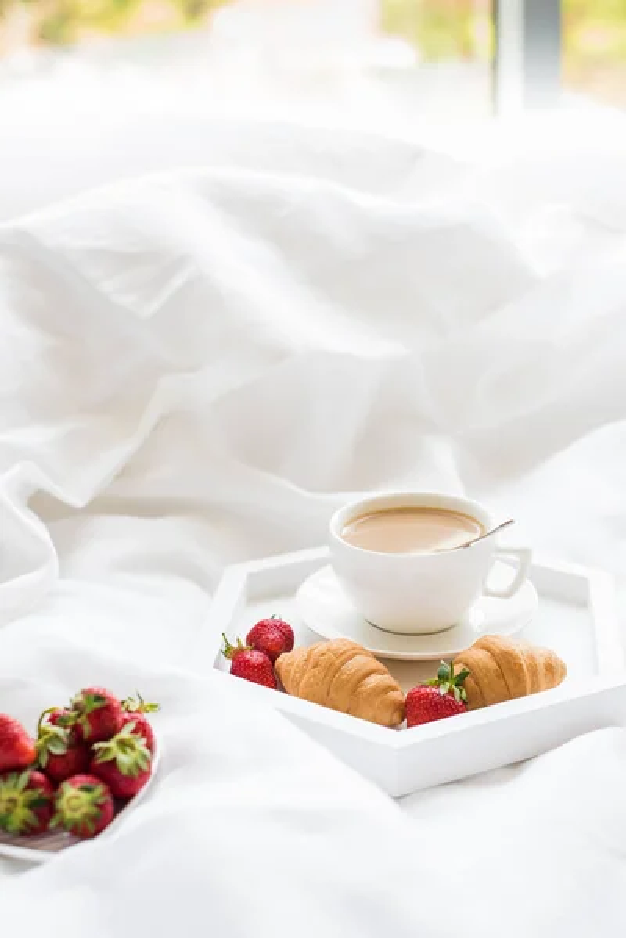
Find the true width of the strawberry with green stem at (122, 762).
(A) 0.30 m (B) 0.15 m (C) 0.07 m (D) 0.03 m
D
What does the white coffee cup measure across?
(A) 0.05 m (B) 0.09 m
B
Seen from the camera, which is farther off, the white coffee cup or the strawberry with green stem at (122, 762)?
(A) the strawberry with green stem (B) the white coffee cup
B
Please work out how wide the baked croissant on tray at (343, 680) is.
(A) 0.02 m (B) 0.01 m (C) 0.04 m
C
